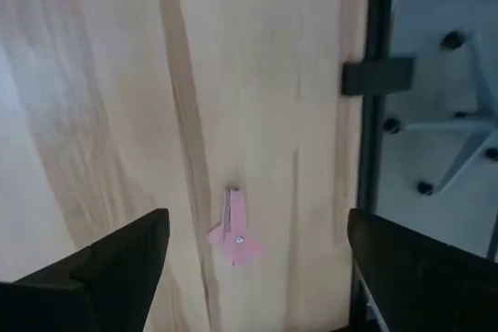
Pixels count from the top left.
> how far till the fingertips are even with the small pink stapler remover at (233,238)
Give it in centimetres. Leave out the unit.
11.2
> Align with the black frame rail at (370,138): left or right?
right
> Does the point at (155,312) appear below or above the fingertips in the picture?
below
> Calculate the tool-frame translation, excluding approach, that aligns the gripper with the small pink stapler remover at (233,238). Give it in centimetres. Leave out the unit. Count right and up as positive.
-1.0, -8.0
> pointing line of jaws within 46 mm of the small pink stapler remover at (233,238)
no
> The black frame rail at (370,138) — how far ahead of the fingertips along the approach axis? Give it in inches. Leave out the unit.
5.5
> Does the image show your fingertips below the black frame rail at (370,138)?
yes
